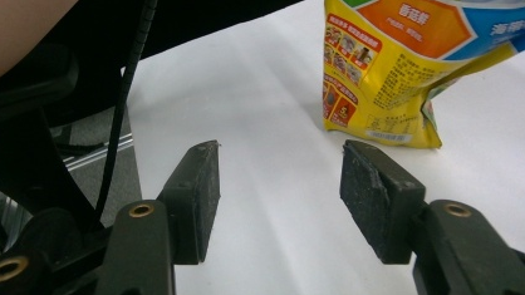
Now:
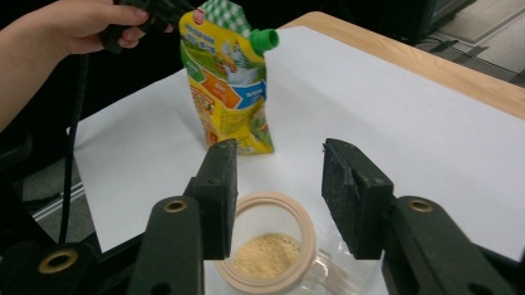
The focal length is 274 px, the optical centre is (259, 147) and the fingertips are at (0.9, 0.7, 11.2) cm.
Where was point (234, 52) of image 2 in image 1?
out of view
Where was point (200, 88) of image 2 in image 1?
[352, 19]
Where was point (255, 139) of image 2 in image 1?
[422, 124]
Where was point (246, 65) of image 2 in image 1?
out of view
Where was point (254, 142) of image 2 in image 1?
[419, 128]
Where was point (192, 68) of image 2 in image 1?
out of view
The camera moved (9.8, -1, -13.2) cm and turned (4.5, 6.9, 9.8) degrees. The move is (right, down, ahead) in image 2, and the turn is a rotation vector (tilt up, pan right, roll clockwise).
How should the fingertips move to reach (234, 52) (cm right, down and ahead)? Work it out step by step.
In image 1: out of view, so can't triangulate
Estimated depth ≈ 25.7 cm
Right of the camera = (x - centre x) * depth / focal length = (234 - 259) * 25.7 / 274 = -2.3 cm
Down from the camera = (y - centre y) * depth / focal length = (52 - 147) * 25.7 / 274 = -8.9 cm
From the fingertips = (right, down, depth) - fingertips = (-2.3, -8.9, 25.7) - (0.9, 0.7, 11.2) = (-3.2, -9.6, 14.5) cm
Is that point where the fingertips would close? no
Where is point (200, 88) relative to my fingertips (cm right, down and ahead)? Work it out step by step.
In image 1: (352, 19)
Lens distortion: small
Corrected for the turn = (352, 19) rotated by (-4.5, -6.9, -9.8) degrees = (294, 37)
Shift in x = 294 - 200 = 94 px
Pixels from centre = 294 - 259 = 35 px
Depth = (focal length * move right - pixels from centre * move ahead) / shift = (274 * 9.8 - 35 * (-13.2)) / 94 = (2685.2 - (-462)) / 94 = 3147.2 / 94 = 33.5 cm
Right of the camera = (x - centre x) * depth / focal length = (200 - 259) * 33.5 / 274 = -7.2 cm
Down from the camera = (y - centre y) * depth / focal length = (88 - 147) * 33.5 / 274 = -7.2 cm
From the fingertips = (right, down, depth) - fingertips = (-7.2, -7.2, 33.5) - (0.9, 0.7, 11.2) = (-8.1, -7.9, 22.3) cm
Is that point where the fingertips would close? no
